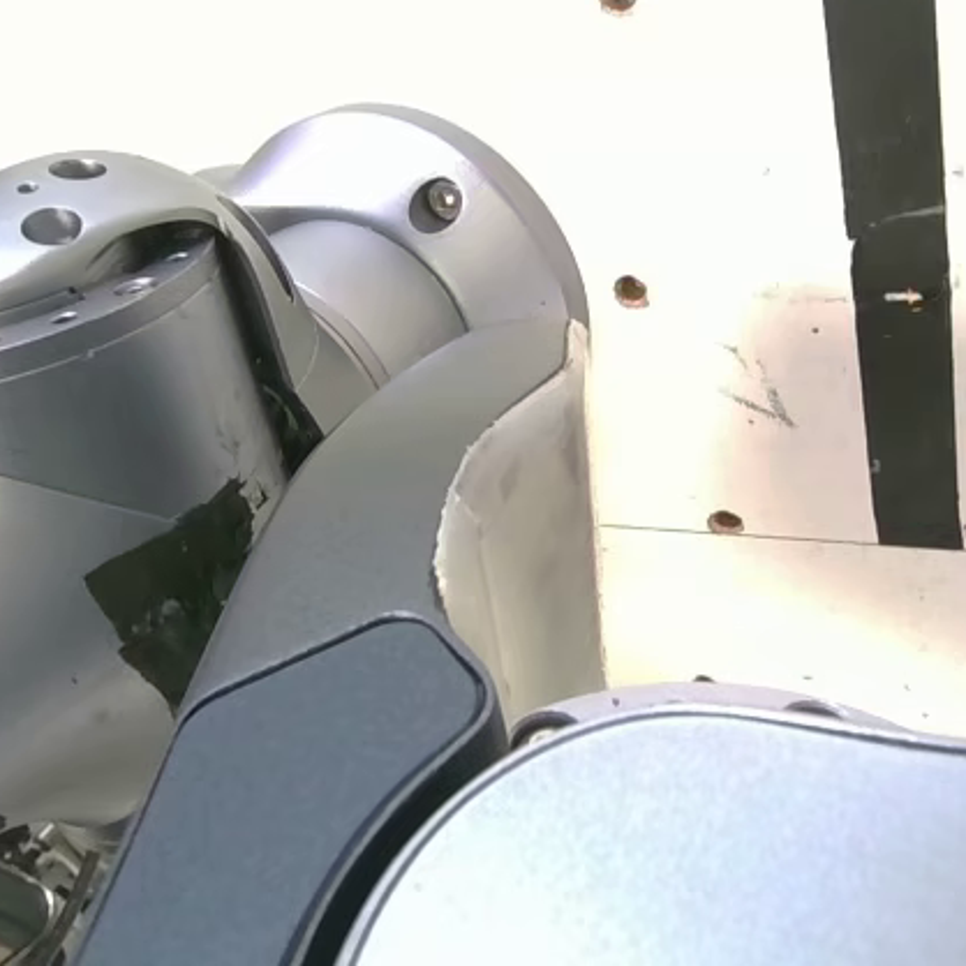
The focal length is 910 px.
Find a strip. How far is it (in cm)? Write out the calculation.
Pixel: (900, 227)
Endpoints: (844, 212), (946, 206)
Apparent size = √((946 − 844)² + (212 − 206)²) = 102 px
True size ≈ 2.0 cm
Depth = focal length × true size / apparent size = 910 × 2.0 / 102 = 17.8 cm
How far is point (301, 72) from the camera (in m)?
0.22
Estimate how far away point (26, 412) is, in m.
0.12
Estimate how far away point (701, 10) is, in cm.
17.9
